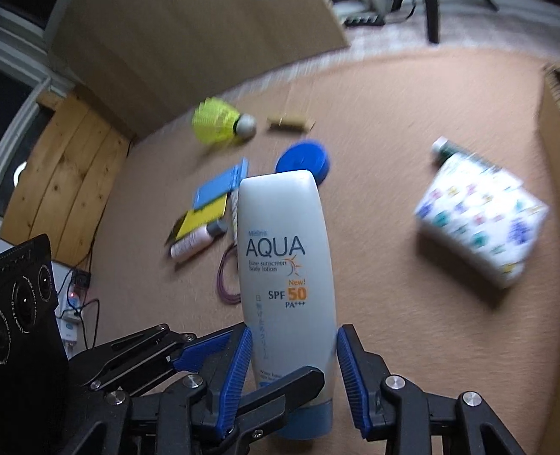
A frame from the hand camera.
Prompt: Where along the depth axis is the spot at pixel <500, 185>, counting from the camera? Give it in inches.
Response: The depth is 4.5 inches.

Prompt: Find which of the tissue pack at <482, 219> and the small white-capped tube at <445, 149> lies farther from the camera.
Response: The small white-capped tube is the more distant one.

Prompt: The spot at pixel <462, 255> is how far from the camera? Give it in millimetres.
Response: 132 millimetres or so.

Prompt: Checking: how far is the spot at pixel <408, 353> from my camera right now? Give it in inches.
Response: Estimated at 5.3 inches.

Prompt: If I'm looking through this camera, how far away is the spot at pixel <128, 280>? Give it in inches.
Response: Maybe 14.4 inches.

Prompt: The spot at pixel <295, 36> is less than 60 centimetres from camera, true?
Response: yes

